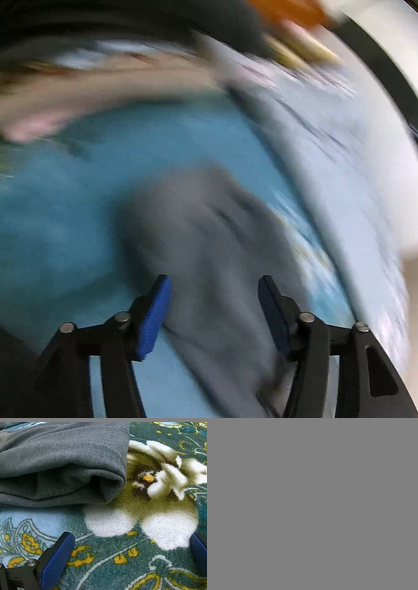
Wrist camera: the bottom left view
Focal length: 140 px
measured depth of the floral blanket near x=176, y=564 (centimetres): 8.9
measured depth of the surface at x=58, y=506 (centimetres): 13.7
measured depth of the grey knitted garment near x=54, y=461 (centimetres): 9.8
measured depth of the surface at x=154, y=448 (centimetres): 17.5
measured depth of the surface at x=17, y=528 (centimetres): 12.8
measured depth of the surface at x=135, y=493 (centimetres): 13.3
